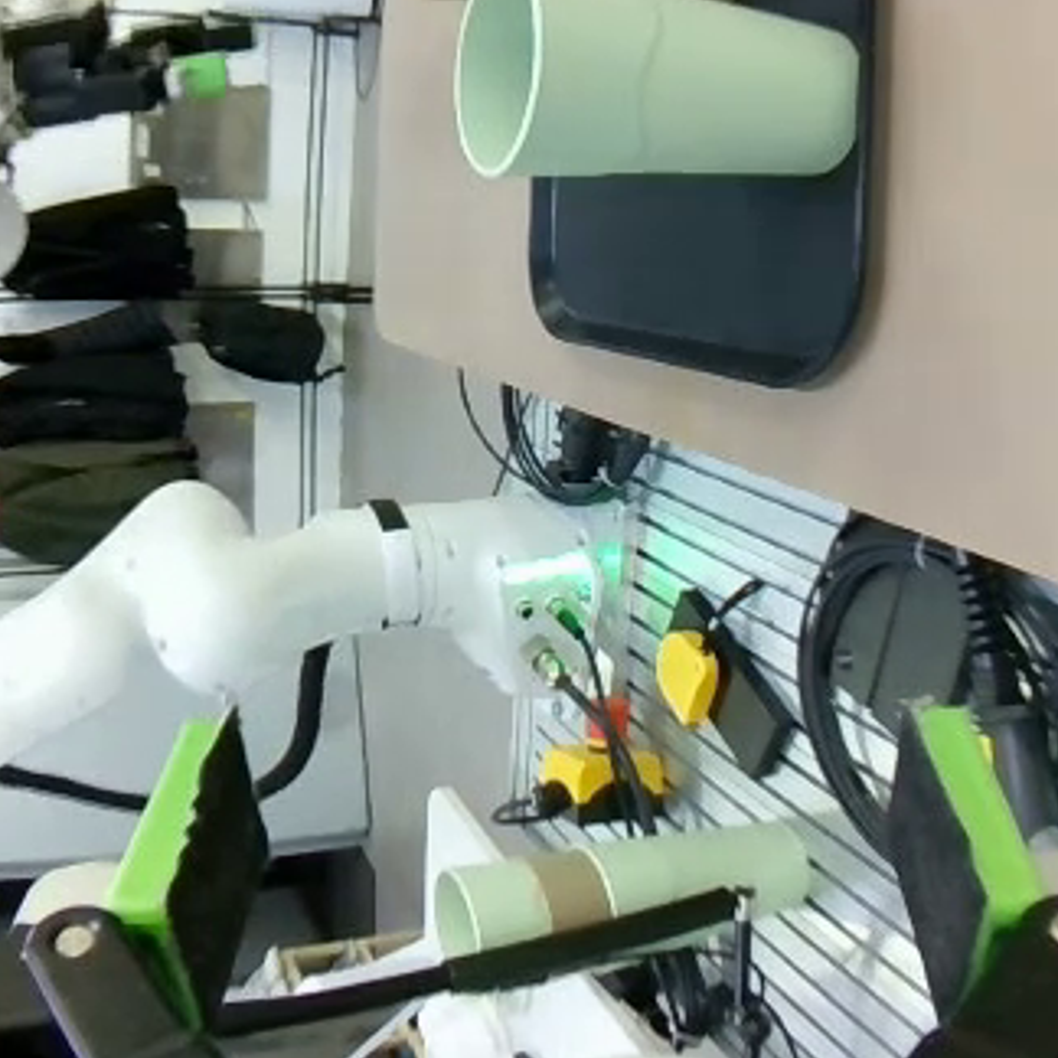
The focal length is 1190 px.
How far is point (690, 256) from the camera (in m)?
0.62
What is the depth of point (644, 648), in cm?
95.5
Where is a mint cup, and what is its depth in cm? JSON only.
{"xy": [592, 76], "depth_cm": 42.0}
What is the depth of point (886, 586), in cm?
67.9
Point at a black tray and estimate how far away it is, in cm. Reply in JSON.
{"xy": [729, 275], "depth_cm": 58.8}
